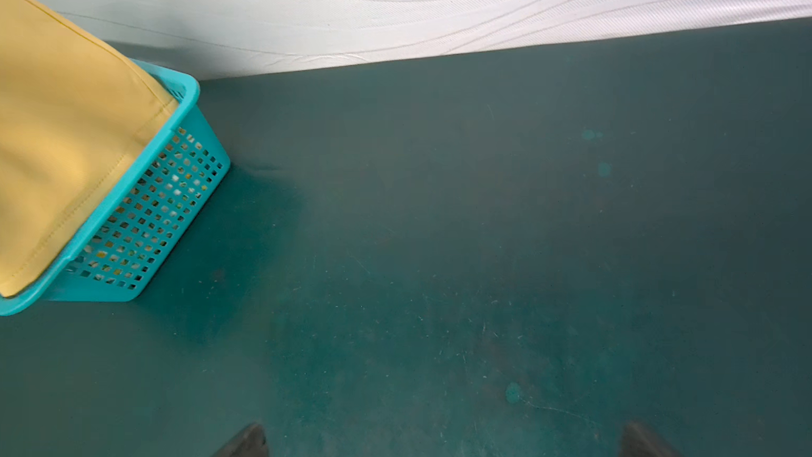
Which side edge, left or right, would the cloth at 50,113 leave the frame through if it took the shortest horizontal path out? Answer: left
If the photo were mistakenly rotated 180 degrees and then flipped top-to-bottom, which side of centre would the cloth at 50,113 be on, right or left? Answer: right
